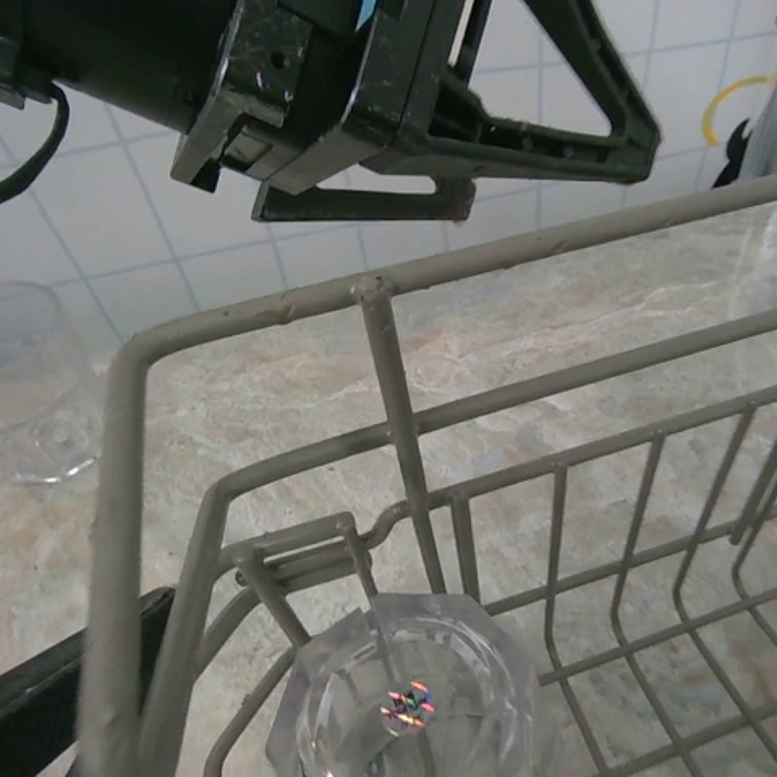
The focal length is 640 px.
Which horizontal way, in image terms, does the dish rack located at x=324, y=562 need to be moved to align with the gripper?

Right

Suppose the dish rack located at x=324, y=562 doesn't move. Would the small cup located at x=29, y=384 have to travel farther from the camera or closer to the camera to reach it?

Closer

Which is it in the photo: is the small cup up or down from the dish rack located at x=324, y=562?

Up

